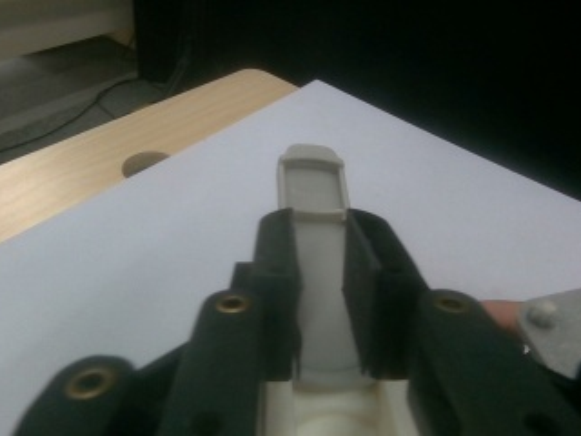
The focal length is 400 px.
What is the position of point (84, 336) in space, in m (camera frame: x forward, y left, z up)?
(0.218, 0.116, -0.067)

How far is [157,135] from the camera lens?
1.299 ft

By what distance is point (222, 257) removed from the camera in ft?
0.90

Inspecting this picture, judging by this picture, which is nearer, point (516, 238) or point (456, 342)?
point (456, 342)

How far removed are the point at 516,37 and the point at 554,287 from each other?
1.468ft

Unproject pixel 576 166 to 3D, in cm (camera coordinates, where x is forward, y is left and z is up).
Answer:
(63.6, -45.8, 8.3)

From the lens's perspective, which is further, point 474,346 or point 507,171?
point 507,171

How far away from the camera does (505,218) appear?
14.25 inches

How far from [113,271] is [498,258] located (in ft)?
0.96

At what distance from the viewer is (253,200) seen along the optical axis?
32.0 cm

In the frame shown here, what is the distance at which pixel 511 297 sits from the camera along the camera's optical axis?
29.6 cm

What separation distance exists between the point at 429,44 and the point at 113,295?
64.8 cm

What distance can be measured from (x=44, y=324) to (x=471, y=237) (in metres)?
0.32

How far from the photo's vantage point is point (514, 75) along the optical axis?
0.62 metres

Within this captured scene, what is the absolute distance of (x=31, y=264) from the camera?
0.24 meters

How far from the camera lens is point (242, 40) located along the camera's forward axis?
3.570 ft

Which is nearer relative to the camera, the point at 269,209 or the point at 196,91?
the point at 269,209
